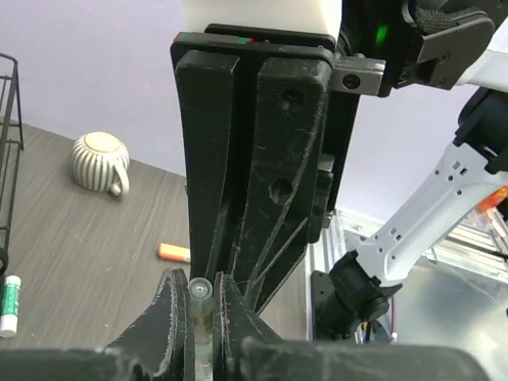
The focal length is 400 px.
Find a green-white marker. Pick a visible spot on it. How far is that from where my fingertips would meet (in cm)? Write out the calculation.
Where the fingertips would meet: at (201, 280), depth ≈ 14.9 cm
Green-white marker: at (8, 326), depth ≈ 47.7 cm
Forward = object depth - fingertip depth = 47.7 - 14.9 = 32.8 cm
Right of the fingertips ≈ -23.8 cm
Down from the fingertips ≈ 9.5 cm
Distance = √(forward² + right² + down²) = √(32.8² + (-23.8)² + 9.5²) = 41.6 cm
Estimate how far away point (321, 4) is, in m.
0.129
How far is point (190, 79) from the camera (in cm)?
14.1
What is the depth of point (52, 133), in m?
0.783
